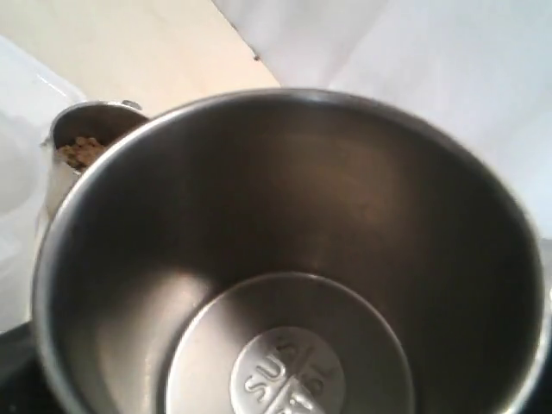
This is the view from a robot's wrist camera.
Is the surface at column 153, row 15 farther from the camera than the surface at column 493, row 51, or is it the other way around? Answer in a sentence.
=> Between the surface at column 493, row 51 and the surface at column 153, row 15, the one that lies farther from the camera is the surface at column 153, row 15.
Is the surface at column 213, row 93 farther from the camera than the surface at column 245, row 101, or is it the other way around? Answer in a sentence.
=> Between the surface at column 245, row 101 and the surface at column 213, row 93, the one that lies farther from the camera is the surface at column 213, row 93.
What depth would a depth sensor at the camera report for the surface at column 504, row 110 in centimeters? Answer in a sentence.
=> The surface at column 504, row 110 is at a depth of 42.5cm.
